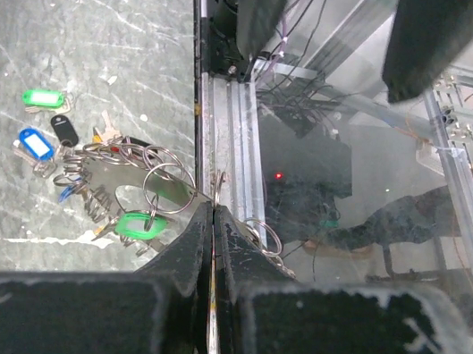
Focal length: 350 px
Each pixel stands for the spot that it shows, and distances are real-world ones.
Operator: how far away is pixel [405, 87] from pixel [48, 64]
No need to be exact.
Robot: 48 cm
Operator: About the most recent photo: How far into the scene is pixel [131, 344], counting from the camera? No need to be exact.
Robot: 3 cm
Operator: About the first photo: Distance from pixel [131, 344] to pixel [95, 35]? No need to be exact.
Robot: 55 cm
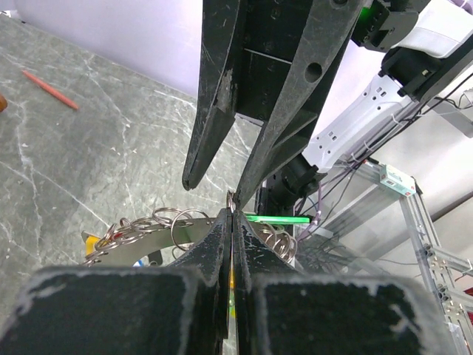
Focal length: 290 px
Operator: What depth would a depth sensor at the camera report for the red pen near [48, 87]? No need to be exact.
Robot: 60 cm
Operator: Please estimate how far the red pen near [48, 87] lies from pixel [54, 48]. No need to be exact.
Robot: 16 cm
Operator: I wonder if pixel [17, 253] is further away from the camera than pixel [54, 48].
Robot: no
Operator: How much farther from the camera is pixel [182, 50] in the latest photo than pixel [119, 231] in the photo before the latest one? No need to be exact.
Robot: 33 cm
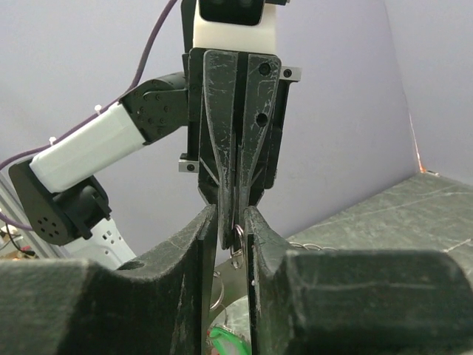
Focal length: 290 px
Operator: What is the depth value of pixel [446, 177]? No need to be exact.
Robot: 81 cm
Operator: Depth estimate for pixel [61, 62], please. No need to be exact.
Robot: 63 cm
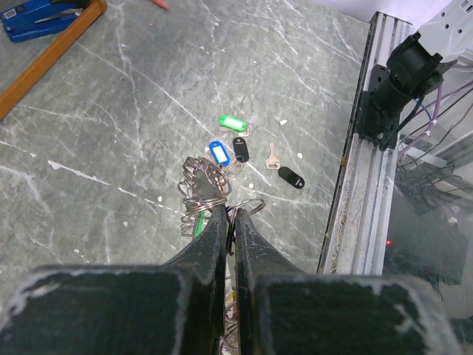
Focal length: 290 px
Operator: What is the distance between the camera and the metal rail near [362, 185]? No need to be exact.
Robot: 50 cm
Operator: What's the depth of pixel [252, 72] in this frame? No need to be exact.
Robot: 56 cm
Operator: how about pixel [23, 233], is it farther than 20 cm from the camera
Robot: yes
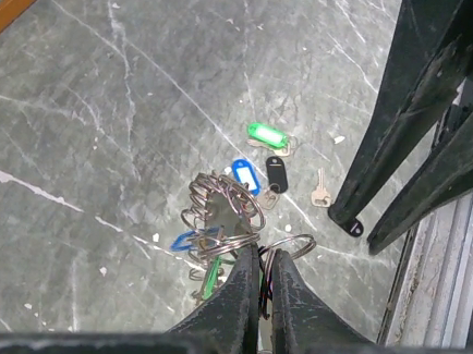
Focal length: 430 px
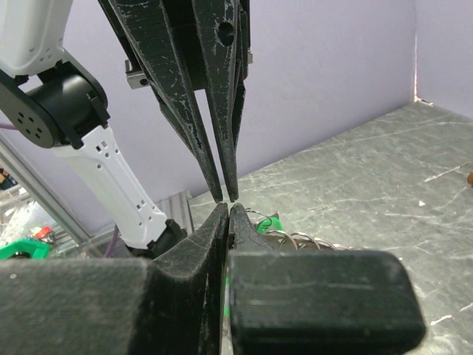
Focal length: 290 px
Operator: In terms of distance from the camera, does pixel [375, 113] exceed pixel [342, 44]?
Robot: yes
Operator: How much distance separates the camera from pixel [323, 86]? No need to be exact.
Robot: 77 cm
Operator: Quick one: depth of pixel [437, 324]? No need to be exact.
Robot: 38 cm
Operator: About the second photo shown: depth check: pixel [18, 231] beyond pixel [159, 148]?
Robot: no
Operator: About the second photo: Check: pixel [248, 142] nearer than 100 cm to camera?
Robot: yes
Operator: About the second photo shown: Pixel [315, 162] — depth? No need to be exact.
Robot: 56 cm
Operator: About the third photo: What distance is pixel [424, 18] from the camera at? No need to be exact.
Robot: 65 cm
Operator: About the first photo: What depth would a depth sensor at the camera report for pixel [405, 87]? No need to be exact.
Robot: 9 cm
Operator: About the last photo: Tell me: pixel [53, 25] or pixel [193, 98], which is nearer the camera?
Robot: pixel [193, 98]
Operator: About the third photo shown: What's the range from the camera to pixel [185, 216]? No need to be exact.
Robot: 78 cm
